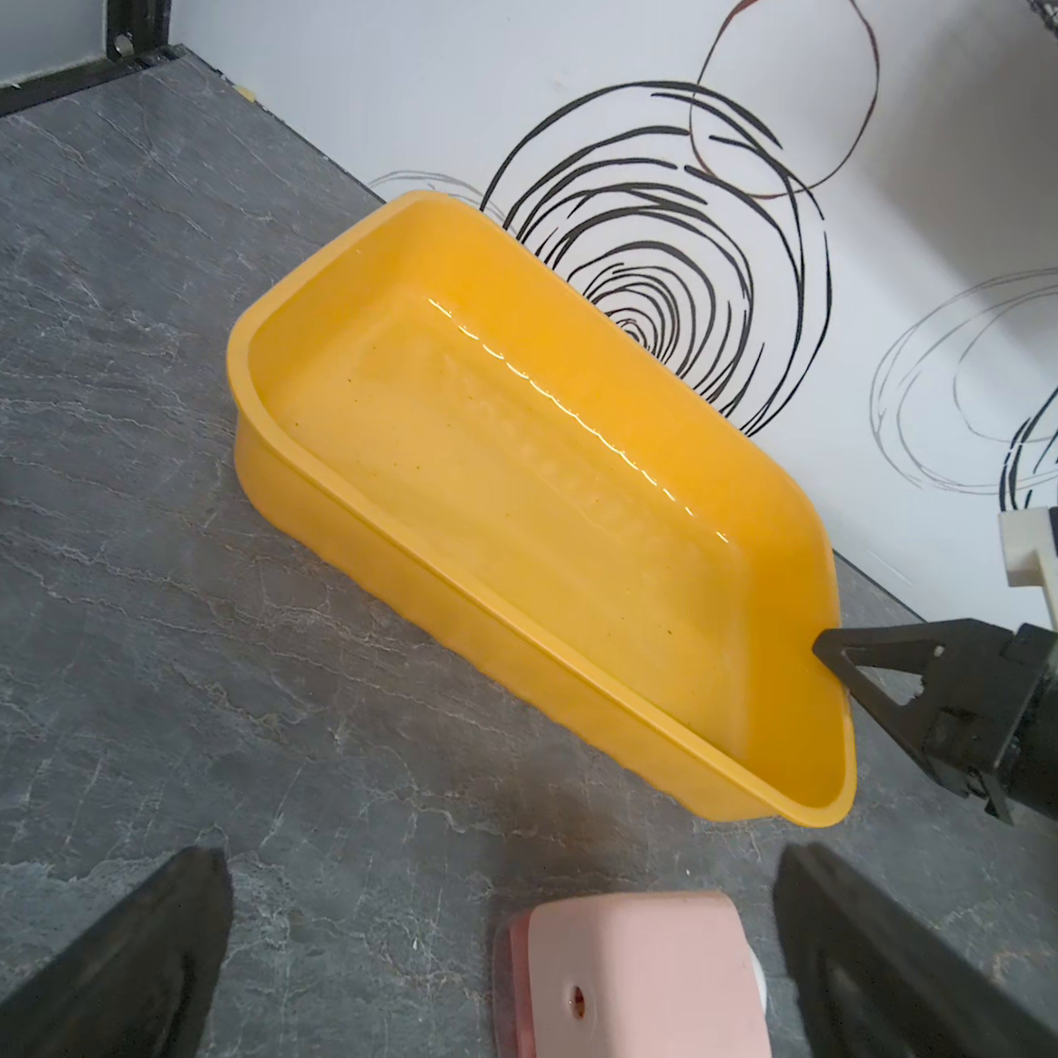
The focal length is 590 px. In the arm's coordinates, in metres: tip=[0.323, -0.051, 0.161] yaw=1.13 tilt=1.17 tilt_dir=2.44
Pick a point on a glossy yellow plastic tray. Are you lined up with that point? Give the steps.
Glossy yellow plastic tray: at (478, 450)
Spot straight below the gripper: (263, 936)
Gap right in the picture ~ 0.074 m
Gap up in the picture ~ 0.243 m
Picture right, in the arm's axes = (cos(yaw), sin(yaw)) = (cos(1.13), sin(1.13)) = (0.427, 0.904)
Picture up, in the arm's axes = (-sin(yaw), cos(yaw)) = (-0.904, 0.427)
Move = gap right * picture right + gap up * picture up = 0.074 * (0.427, 0.904) + 0.243 * (-0.904, 0.427) = (-0.188, 0.171) m
New position = tip + move = (0.323, -0.051) + (-0.188, 0.171) = (0.135, 0.120) m
Distance to move = sqrt((-0.188)**2 + 0.171**2) = 0.254 m
Lined up (within 0.02 m)? 0.254 >= 0.02, so no
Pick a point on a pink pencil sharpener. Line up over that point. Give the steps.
Pink pencil sharpener: at (624, 975)
Spot straight below the gripper: (263, 936)
Gap right in the picture ~ 0.090 m
Gap up in the picture ~ -0.011 m
Picture right, in the arm's axes = (cos(yaw), sin(yaw)) = (cos(1.13), sin(1.13)) = (0.427, 0.904)
Picture up, in the arm's axes = (-sin(yaw), cos(yaw)) = (-0.904, 0.427)
Move = gap right * picture right + gap up * picture up = 0.090 * (0.427, 0.904) + (-0.011) * (-0.904, 0.427) = (0.048, 0.077) m
New position = tip + move = (0.323, -0.051) + (0.048, 0.077) = (0.371, 0.026) m
Distance to move = sqrt(0.048**2 + 0.077**2) = 0.091 m
Lined up before moving (within 0.02 m)? 0.091 >= 0.02, so no
